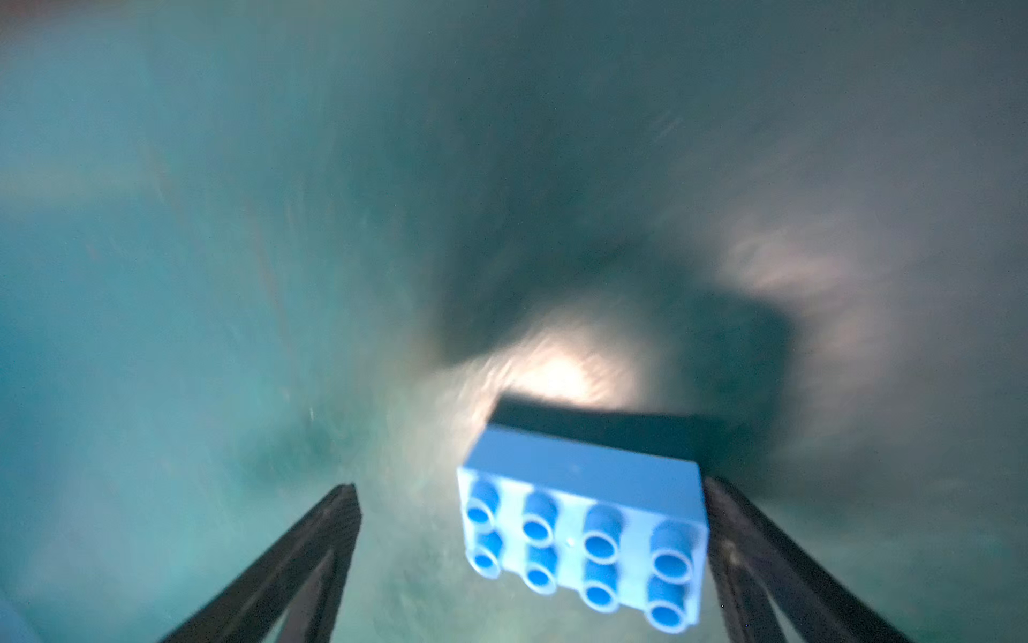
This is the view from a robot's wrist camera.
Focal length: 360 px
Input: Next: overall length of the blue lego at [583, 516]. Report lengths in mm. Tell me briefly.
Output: The actual length of the blue lego at [583, 516] is close to 58 mm.
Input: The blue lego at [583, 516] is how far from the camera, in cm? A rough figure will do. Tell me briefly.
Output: From the viewpoint of this photo, the blue lego at [583, 516] is 9 cm away.
